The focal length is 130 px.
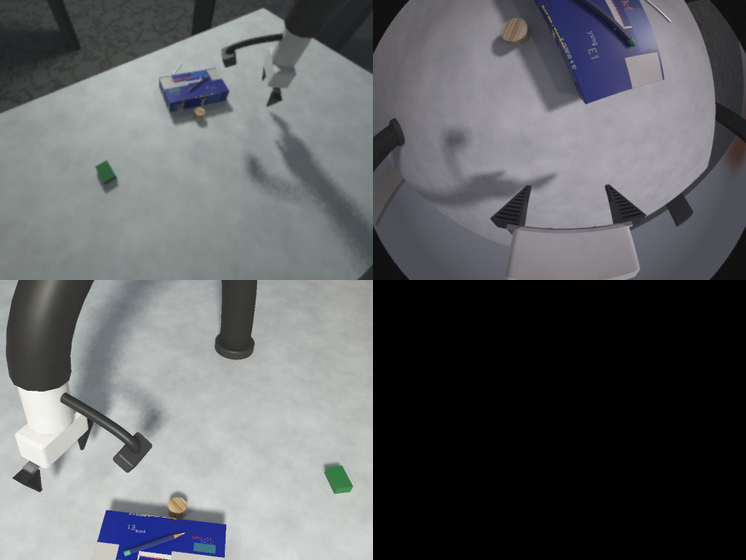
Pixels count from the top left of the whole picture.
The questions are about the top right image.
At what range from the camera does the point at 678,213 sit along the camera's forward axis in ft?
3.036

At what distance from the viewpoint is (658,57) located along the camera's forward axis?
8.5 cm

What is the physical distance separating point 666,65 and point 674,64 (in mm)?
20

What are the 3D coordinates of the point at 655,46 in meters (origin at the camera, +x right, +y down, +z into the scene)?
(0.098, -0.096, 0.079)

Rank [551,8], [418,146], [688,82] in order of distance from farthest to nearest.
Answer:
1. [418,146]
2. [688,82]
3. [551,8]

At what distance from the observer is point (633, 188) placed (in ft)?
0.824

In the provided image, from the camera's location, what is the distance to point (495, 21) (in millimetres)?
93

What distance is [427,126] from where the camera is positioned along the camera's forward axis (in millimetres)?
159

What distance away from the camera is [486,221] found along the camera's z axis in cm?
35.6

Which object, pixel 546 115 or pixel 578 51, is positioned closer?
pixel 578 51

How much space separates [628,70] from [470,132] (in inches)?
9.00

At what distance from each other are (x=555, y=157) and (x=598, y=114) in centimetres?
9.0

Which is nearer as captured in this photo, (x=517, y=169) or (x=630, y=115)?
(x=630, y=115)

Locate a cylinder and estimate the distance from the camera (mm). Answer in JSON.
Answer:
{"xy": [516, 31], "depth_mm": 90}

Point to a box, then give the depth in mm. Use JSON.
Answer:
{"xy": [603, 45], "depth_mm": 86}

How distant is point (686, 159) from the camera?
217 millimetres

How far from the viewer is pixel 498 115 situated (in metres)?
0.159

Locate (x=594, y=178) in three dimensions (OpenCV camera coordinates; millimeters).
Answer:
(65, 71, 223)

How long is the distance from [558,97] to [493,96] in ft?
0.281
